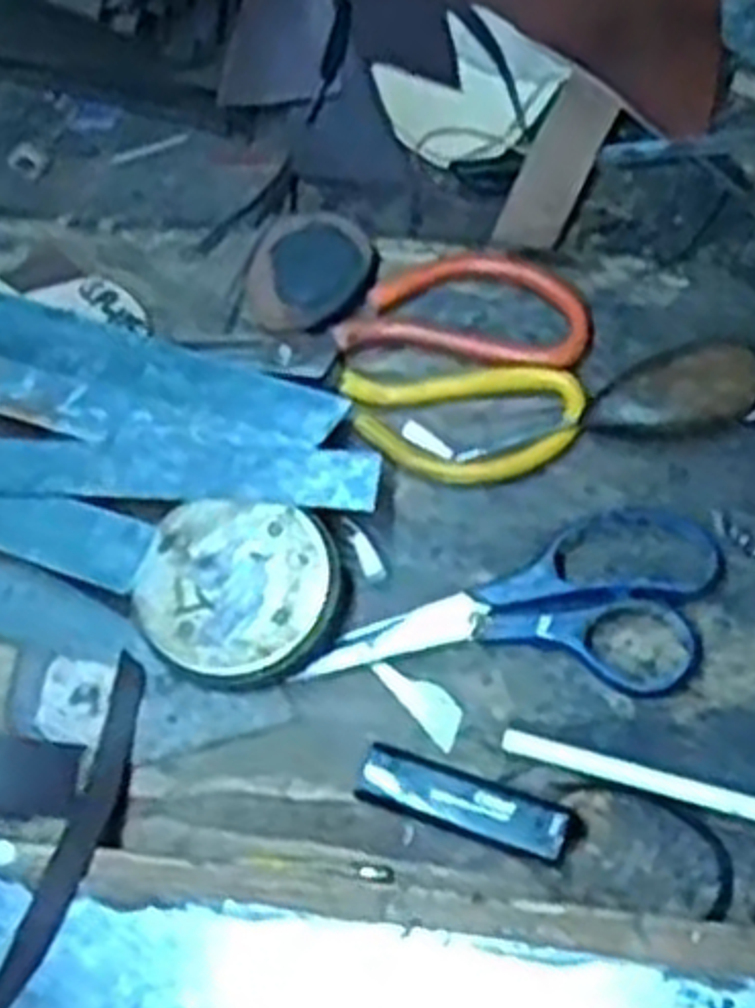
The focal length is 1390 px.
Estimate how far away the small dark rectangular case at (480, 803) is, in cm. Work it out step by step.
Edges: (361, 767), (570, 842)
Physical size parallel to the image plane ≈ 8.2 cm
Size in pixels = √((570 - 361)² + (842 - 767)²) = 222 px
Depth = focal length · physical size / size in pixels = 1390 · 8.2 / 222 = 51.3 cm
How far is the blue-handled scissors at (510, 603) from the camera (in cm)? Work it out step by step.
Edges: (328, 651), (697, 670)
Physical size parallel to the image plane ≈ 14.3 cm
Size in pixels = √((697 - 328)² + (670 - 651)²) = 369 px
Depth = focal length · physical size / size in pixels = 1390 · 14.3 / 369 = 53.9 cm
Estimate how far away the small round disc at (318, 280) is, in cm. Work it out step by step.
Edges: (245, 273), (377, 272)
Physical size parallel to the image plane ≈ 5.4 cm
Size in pixels = √((377 - 245)² + (273 - 272)²) = 132 px
Depth = focal length · physical size / size in pixels = 1390 · 5.4 / 132 = 56.9 cm
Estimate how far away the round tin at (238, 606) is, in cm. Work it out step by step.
Edges: (130, 596), (346, 596)
Physical size parallel to the image plane ≈ 8.2 cm
Size in pixels = 346 - 130 = 216 px
Depth = focal length · physical size / size in pixels = 1390 · 8.2 / 216 = 52.8 cm
